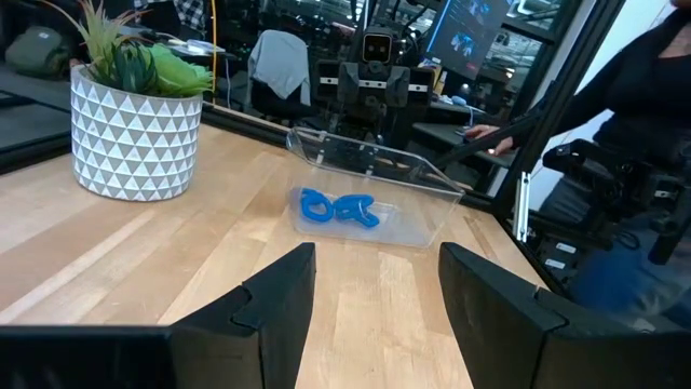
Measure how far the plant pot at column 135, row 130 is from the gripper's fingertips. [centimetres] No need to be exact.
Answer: About 36 centimetres straight-line.
